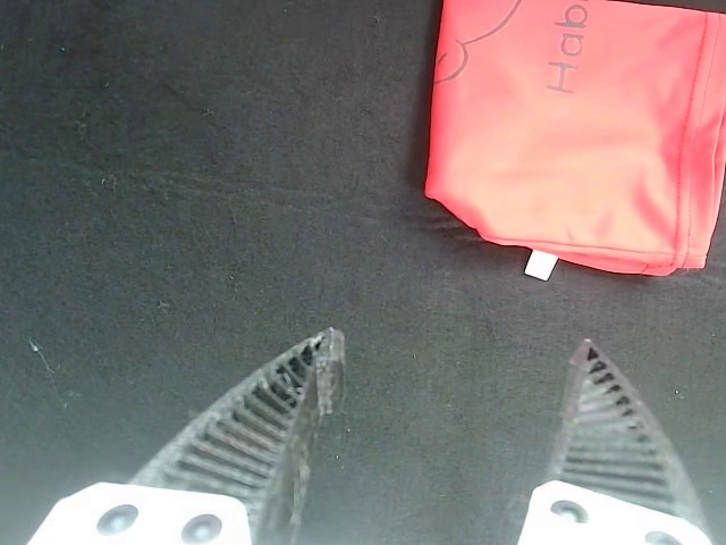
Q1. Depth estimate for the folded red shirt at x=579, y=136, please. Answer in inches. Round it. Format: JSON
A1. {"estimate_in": 11}

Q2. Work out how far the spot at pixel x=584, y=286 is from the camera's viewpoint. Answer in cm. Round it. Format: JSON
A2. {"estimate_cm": 31}

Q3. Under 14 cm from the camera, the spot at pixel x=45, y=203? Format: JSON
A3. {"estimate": false}

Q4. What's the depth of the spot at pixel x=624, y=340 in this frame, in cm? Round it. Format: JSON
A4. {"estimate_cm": 31}

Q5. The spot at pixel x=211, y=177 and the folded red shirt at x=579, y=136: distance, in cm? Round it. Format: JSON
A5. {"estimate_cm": 21}

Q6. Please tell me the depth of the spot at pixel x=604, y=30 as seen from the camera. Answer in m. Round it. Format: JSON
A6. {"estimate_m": 0.29}

